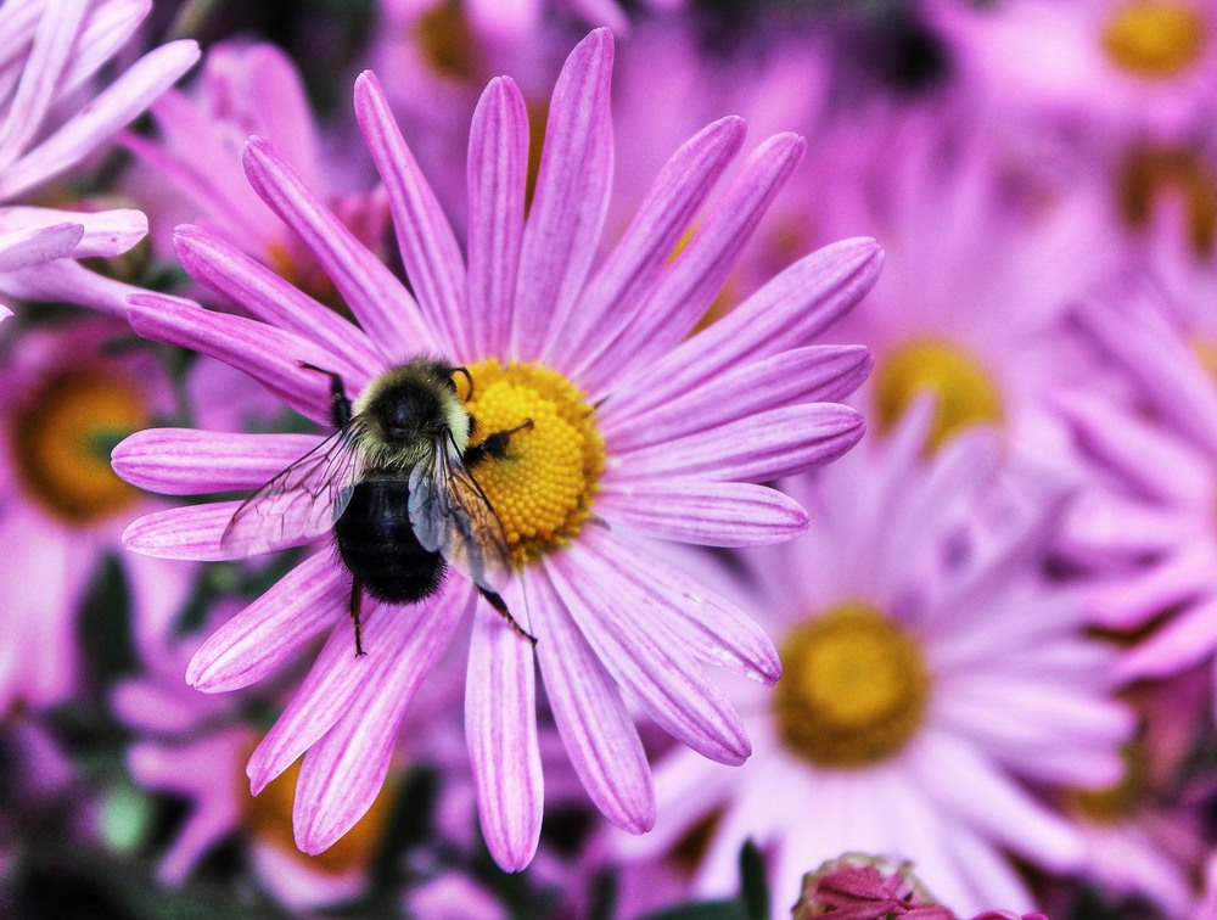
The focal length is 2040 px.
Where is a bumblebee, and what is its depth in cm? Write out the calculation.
Position in the image: (394, 492)
Opposite edges: (297, 460), (502, 526)
Apparent size = sqrt((502 - 297)**2 + (526 - 460)**2) = 215 px
True size ~ 1.4 cm
Distance = focal length * true size / apparent size = 2040 * 1.4 / 215 = 13.3 cm
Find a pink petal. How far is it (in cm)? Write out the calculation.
Position in the image: (565, 198)
Opposite edges: (533, 359), (601, 28)
Apparent size = sqrt((601 - 533)**2 + (359 - 28)**2) = 338 px
True size ~ 2.3 cm
Distance = focal length * true size / apparent size = 2040 * 2.3 / 338 = 13.9 cm
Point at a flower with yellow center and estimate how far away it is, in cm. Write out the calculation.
Position in the image: (554, 473)
Opposite edges: (317, 851), (718, 121)
Apparent size = sqrt((718 - 317)**2 + (851 - 121)**2) = 833 px
True size ~ 5.5 cm
Distance = focal length * true size / apparent size = 2040 * 5.5 / 833 = 13.5 cm
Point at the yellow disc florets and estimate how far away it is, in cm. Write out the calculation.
Position in the image: (537, 454)
Opposite edges: (517, 364), (554, 547)
Apparent size = sqrt((554 - 517)**2 + (547 - 364)**2) = 187 px
True size ~ 1.3 cm
Distance = focal length * true size / apparent size = 2040 * 1.3 / 187 = 14.2 cm
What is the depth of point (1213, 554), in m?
0.19
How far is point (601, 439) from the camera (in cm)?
14.5
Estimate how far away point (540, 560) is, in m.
0.14
